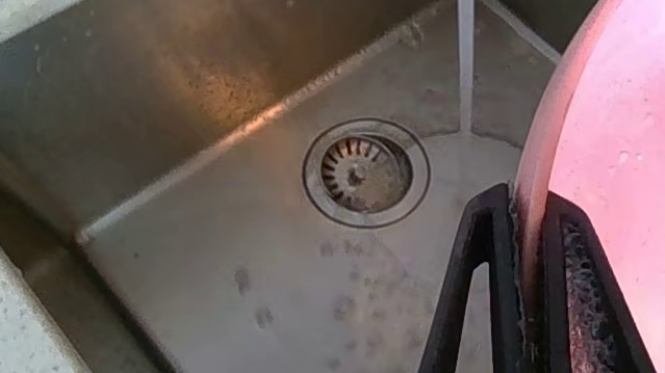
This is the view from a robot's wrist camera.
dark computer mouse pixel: can't see any dark computer mouse
depth to the drain strainer (centimetres): 63
the sink at (220, 169) depth from viewpoint (centimetres): 63
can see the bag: N
